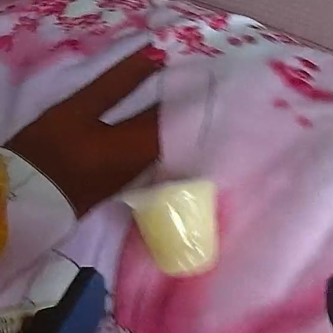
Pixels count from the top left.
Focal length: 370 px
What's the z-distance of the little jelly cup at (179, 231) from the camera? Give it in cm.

14.6 centimeters.

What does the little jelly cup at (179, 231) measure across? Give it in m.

0.033 meters.

